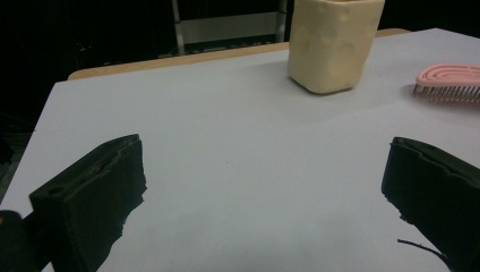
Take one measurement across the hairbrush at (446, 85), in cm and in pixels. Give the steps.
Real size ≈ 5.1 cm
Edge pixels: (446, 64), (446, 102)
Size in pixels = 102 − 64 = 38 px
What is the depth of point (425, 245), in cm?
16.2
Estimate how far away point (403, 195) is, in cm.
8.1
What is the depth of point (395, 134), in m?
0.256
